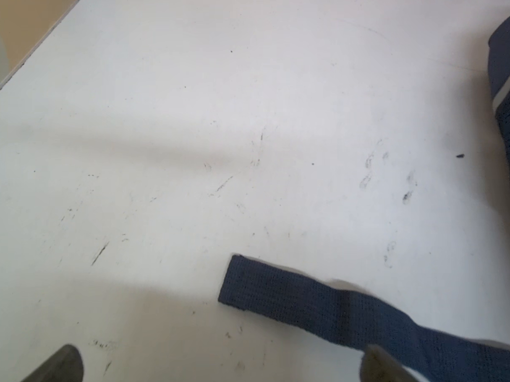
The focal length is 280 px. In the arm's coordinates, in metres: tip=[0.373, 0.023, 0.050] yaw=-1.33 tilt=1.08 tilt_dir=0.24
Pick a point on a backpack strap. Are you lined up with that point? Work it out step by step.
Backpack strap: pixel (364, 320)
Spot straight below the gripper: (223, 374)
Gap right in the image ≈ 0.067 m
Gap up in the image ≈ 0.018 m
Image right, in the arm's axes = (cos(yaw), sin(yaw)) = (cos(-1.33), sin(-1.33)) = (0.238, -0.971)
Image up, in the arm's axes = (-sin(yaw), cos(yaw)) = (0.971, 0.238)
Move = gap right × image right + gap up × image up = 0.067 × (0.238, -0.971) + 0.018 × (0.971, 0.238) = (0.033, -0.061) m
New position = tip + move = (0.373, 0.023) + (0.033, -0.061) = (0.406, -0.038) m
Length of the move = √(0.033² + (-0.061)²) = 0.069 m
Lined up (within 0.02 m)? 0.069 ≥ 0.02, so no
